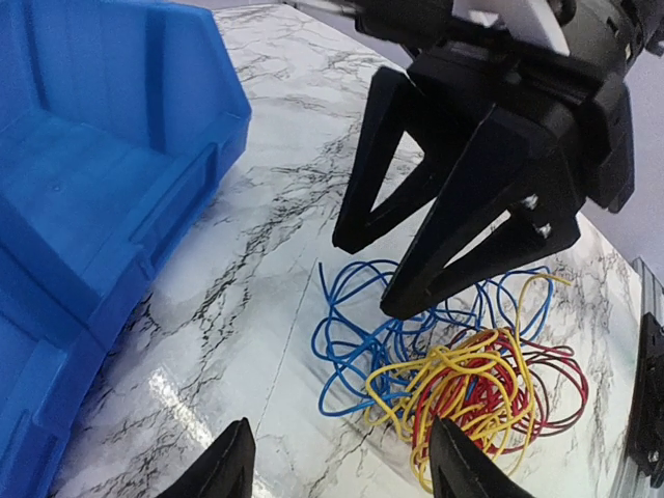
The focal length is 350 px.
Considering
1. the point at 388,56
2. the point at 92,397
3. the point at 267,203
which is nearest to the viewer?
the point at 92,397

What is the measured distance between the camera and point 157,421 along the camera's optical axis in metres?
0.138

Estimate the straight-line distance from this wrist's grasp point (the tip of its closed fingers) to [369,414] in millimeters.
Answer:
85

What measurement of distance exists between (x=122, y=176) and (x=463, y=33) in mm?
218

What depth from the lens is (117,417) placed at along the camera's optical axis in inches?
5.19

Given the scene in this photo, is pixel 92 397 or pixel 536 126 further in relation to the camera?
pixel 92 397

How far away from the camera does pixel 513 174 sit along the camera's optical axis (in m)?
0.082

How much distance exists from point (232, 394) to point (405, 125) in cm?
14.8

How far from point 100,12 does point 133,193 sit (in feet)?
0.401

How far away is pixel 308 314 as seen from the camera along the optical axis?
7.65 inches

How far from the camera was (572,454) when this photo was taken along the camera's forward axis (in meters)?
0.185

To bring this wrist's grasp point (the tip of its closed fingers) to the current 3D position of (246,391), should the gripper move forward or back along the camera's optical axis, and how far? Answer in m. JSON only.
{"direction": "forward", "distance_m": 0.067}

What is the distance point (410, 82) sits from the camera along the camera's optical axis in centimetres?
12.7

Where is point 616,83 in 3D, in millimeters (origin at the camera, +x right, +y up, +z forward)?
(77, 48, 68)

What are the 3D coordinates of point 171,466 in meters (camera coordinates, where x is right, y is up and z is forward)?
(-0.077, -0.097, 0.129)

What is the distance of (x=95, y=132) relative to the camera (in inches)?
8.54

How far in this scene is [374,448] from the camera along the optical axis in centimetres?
16.1

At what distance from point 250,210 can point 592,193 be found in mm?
192

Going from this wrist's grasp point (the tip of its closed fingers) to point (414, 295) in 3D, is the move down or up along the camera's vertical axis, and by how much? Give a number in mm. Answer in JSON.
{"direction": "up", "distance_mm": 40}

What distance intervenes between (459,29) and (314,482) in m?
0.203

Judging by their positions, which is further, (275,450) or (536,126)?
(275,450)

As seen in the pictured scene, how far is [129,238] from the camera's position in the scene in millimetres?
127

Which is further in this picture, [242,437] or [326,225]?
[326,225]

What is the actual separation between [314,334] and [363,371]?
0.111 ft

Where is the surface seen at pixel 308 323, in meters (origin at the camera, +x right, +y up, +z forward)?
(-0.016, -0.037, 0.191)

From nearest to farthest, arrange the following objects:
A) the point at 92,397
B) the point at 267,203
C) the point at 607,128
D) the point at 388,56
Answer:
the point at 607,128 → the point at 92,397 → the point at 267,203 → the point at 388,56

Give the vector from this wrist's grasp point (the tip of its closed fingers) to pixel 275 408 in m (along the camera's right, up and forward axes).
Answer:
(-0.032, -0.022, 0.067)
